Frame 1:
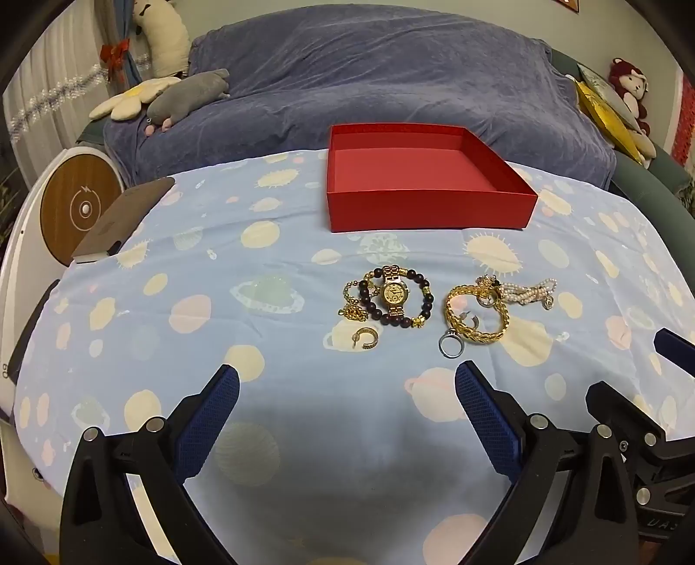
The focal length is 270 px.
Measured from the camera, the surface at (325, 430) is 158 mm away.
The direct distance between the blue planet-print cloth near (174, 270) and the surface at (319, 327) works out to 188 mm.
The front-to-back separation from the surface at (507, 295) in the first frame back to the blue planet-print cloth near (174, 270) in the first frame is 43 mm.
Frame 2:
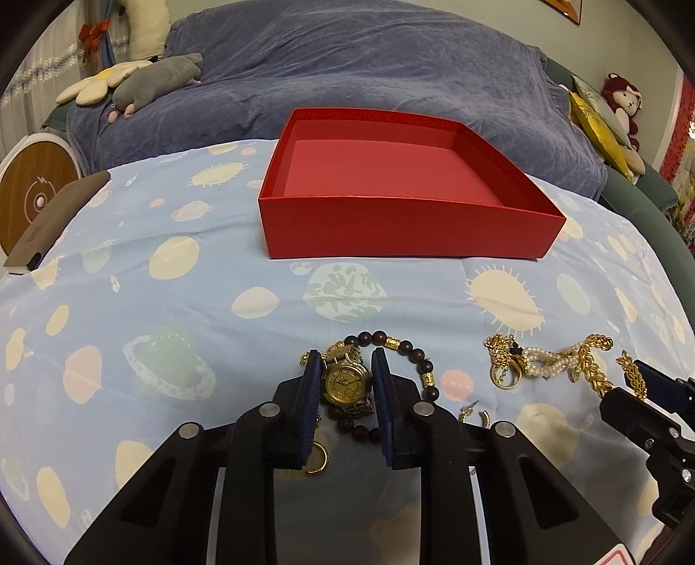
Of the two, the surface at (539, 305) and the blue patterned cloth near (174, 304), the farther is the surface at (539, 305).
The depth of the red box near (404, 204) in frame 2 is 154 mm.
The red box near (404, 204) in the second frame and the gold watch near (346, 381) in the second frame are 105 mm apart.
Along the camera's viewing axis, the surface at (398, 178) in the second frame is 266 mm out.
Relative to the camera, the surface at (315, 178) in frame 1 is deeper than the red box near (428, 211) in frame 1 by 98 mm.
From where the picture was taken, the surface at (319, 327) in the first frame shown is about 208 mm away.
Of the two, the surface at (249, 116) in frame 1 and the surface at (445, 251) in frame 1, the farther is the surface at (249, 116) in frame 1.
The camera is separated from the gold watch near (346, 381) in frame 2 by 119 mm.
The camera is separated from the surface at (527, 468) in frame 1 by 45 mm.
